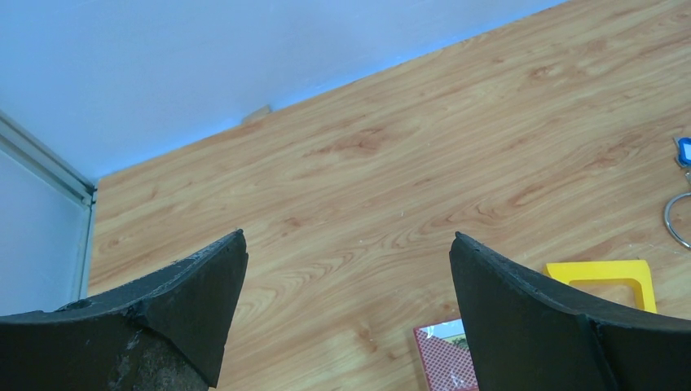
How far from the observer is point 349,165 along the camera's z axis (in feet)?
1.703

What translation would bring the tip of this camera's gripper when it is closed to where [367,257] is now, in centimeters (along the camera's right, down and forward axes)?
(2.1, 5.4, 27.8)

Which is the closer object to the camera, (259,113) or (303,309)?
(303,309)

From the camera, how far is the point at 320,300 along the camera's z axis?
40.6cm

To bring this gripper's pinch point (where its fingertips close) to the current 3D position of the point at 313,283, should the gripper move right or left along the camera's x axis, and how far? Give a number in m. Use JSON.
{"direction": "left", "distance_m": 0.045}

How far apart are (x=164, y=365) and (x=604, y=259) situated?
434 mm

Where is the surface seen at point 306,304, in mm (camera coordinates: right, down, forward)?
(-52, 122, 406)

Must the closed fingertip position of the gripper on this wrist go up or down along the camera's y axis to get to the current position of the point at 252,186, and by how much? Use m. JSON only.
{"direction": "up", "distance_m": 0.037}

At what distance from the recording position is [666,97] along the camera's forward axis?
0.492m

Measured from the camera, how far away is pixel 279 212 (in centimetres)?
49.1

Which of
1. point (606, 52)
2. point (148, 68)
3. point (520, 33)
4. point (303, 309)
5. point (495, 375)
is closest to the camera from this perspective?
point (495, 375)

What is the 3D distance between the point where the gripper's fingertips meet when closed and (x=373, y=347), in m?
0.257

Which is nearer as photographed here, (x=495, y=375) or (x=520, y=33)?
(x=495, y=375)

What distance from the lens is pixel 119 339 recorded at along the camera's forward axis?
2.60 inches

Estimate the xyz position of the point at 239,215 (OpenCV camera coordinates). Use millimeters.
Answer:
(-160, 23, 499)

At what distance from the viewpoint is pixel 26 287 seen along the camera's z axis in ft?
1.447

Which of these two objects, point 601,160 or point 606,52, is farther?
point 606,52

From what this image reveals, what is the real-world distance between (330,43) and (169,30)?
0.787ft

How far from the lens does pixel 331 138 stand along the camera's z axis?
55.8cm

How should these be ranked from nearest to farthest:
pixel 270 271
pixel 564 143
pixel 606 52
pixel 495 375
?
pixel 495 375 → pixel 270 271 → pixel 564 143 → pixel 606 52

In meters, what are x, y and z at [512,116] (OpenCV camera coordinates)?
(0.239, -0.123, 0.521)

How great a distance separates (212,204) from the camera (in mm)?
520

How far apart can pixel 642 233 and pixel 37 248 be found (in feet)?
2.500

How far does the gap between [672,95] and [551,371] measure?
2.012 feet

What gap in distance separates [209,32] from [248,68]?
78mm

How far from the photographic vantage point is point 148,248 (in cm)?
49.2

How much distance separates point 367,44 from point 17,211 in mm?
574
